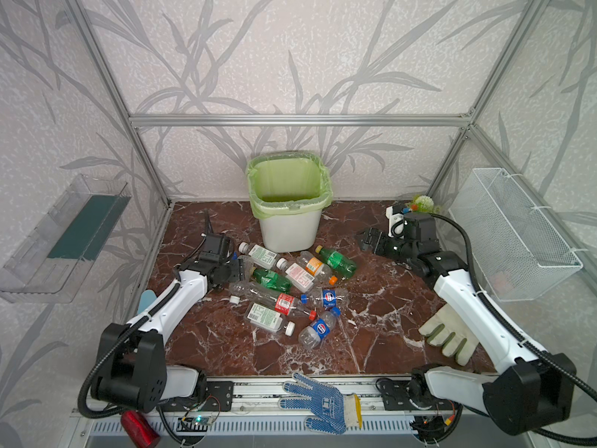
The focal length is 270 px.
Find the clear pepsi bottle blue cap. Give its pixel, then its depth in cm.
(318, 330), 81.9 cm
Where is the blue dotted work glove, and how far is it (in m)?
(333, 411), 0.724 m
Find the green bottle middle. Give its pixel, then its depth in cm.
(271, 279), 94.2 cm
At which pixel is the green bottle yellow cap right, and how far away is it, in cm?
(344, 267), 96.5 cm
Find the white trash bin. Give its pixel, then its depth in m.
(286, 233), 1.011 m
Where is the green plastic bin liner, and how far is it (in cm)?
(278, 183), 105.3 cm
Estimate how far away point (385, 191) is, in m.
1.271
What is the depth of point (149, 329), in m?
0.441
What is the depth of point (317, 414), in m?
0.710
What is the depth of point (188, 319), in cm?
90.0
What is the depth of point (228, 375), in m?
0.790
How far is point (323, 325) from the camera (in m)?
0.829
